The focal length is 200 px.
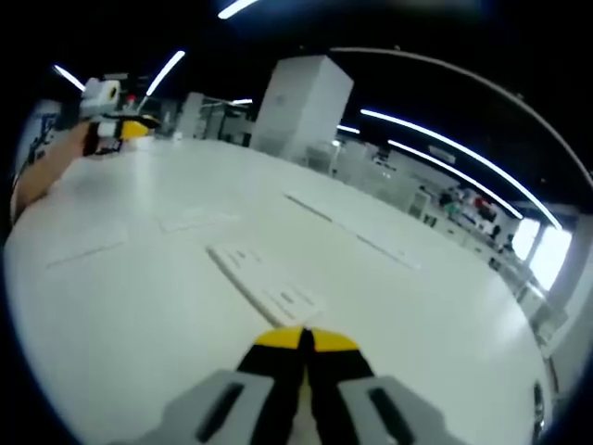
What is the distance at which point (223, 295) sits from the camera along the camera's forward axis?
13.0cm

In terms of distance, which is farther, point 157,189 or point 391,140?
point 391,140

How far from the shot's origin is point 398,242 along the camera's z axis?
35.9 cm

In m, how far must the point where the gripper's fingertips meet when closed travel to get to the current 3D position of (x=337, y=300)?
0.039

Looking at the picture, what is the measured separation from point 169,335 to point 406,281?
0.845ft

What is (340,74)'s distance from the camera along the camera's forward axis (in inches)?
91.53

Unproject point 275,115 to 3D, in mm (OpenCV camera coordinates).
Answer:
(-409, -1795, 2463)

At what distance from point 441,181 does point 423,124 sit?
1.482 metres

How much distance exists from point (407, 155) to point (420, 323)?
17.317 ft

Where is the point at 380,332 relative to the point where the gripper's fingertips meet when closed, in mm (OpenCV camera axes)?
(52, 24, 11)

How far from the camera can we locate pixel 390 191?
95.8 centimetres

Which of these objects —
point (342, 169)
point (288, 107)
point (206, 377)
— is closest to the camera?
point (206, 377)

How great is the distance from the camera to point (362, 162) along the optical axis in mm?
1038

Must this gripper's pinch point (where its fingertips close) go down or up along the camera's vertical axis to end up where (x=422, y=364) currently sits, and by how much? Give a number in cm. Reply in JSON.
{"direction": "down", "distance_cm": 4.8}

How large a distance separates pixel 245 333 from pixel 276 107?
3096mm

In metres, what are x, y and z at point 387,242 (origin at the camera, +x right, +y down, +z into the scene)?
(0.155, 0.011, 0.335)

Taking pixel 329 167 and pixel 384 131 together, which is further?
pixel 384 131

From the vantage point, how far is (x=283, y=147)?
8.110 ft

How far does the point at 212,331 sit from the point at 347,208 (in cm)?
42.3

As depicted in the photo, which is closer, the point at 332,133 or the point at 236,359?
the point at 236,359

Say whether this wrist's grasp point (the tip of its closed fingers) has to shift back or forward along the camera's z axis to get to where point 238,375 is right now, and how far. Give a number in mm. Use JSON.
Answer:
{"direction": "back", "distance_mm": 70}

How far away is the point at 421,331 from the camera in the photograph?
0.146 m

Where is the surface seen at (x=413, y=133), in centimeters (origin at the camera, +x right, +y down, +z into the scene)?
(280.2, -263.2, 385.6)

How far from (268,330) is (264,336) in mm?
28

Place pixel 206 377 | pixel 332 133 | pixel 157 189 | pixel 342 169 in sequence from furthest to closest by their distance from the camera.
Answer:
pixel 332 133 → pixel 342 169 → pixel 157 189 → pixel 206 377

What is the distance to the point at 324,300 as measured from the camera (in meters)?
0.158

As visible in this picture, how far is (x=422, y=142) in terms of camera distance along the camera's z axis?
3824 mm
